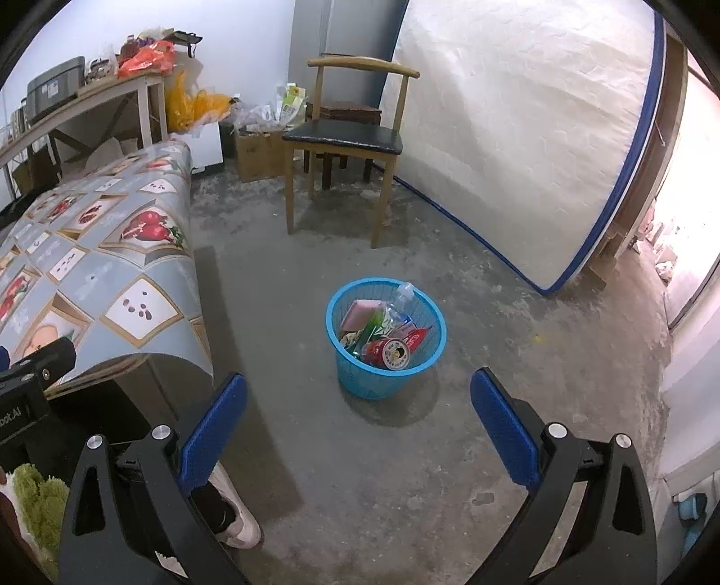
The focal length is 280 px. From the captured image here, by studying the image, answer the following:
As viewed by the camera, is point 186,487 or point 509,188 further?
point 509,188

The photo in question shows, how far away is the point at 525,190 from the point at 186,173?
1.202m

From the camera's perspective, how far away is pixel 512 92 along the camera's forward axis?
80.4cm

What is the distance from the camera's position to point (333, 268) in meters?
0.968

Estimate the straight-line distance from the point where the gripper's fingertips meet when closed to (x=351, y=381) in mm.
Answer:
486

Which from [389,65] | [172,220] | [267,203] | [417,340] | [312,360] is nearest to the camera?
[172,220]

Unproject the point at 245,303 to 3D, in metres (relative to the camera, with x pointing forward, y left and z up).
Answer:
(0.812, 0.348, -0.016)

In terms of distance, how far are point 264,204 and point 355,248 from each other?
0.531 metres

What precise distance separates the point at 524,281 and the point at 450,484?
925 mm

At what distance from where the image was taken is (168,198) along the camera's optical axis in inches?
13.22

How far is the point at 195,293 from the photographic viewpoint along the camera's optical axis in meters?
0.272

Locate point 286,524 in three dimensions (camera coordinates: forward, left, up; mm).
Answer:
(420, 148, -473)

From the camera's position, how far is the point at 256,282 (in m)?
0.875

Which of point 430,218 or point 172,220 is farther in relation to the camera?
point 430,218

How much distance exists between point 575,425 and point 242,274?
4.078 feet

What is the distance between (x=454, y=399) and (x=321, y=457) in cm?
37.4

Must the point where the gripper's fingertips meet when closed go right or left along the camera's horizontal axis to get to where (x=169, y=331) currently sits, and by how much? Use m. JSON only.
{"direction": "left", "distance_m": 0.154}

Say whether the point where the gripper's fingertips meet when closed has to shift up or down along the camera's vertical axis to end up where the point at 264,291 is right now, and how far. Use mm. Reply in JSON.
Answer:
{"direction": "up", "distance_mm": 57}

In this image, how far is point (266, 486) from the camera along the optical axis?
474 millimetres

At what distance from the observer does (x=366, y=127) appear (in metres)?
0.953

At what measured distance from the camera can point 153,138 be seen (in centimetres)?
109.1

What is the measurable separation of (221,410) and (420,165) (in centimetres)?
158.6

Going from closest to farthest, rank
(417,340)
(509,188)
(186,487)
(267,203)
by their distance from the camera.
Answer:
(186,487)
(417,340)
(509,188)
(267,203)

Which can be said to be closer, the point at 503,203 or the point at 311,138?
the point at 311,138

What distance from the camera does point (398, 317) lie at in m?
0.584

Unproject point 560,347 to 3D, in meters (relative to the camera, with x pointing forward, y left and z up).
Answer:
(0.843, -0.777, -0.189)

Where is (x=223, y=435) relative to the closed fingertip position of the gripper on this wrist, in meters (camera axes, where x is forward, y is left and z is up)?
(-0.049, 0.048, -0.012)
